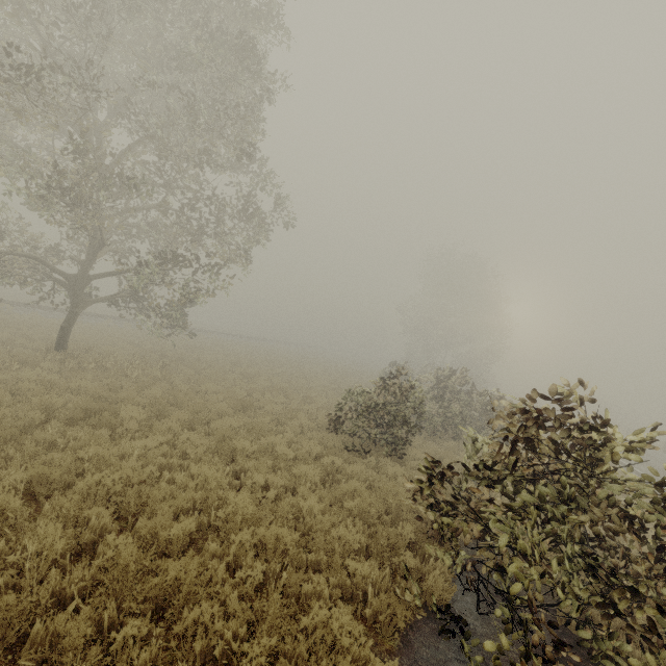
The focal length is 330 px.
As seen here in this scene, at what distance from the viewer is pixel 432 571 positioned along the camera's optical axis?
5746mm

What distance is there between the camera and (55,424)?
7.77m

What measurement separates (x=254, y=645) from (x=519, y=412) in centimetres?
385

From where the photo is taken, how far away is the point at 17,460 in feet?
20.0

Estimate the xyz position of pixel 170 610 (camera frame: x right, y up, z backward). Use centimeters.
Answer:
(-187, -319, -383)

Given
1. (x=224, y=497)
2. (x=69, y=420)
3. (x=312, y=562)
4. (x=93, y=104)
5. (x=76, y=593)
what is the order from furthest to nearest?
(x=93, y=104)
(x=69, y=420)
(x=224, y=497)
(x=312, y=562)
(x=76, y=593)

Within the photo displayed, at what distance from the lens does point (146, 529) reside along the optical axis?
4.87m

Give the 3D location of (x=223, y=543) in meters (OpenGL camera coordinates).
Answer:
(-1.78, -3.42, -5.40)

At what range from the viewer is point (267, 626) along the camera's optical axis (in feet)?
12.8

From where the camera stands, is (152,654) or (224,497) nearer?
(152,654)

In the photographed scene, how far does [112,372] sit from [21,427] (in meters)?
5.41

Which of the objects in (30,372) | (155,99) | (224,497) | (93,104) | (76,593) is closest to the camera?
(76,593)

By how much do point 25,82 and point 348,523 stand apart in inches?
483

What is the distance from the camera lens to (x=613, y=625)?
547 centimetres

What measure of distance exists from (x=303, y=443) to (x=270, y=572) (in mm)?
4733

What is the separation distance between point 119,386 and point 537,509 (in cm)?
1286

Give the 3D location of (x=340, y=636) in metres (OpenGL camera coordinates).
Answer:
(0.10, -3.73, -4.09)

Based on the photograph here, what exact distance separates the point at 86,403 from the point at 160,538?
19.4 ft

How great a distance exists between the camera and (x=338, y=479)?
870 cm

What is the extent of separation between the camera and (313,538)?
20.2 feet

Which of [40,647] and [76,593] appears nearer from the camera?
[40,647]

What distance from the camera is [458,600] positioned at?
559cm

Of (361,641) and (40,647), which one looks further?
(361,641)
